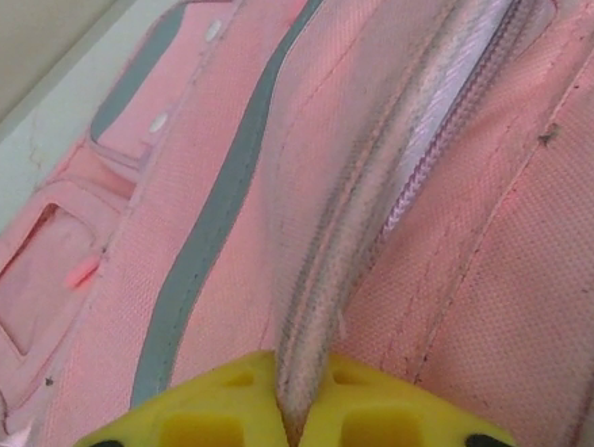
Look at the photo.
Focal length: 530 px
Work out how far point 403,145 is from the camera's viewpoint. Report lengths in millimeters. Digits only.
77
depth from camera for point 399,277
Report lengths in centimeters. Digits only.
9.4
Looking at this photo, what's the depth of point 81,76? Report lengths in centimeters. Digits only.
43.7
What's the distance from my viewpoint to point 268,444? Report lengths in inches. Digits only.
2.6
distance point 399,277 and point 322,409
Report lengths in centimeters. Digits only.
3.0
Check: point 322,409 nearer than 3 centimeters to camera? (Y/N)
N.
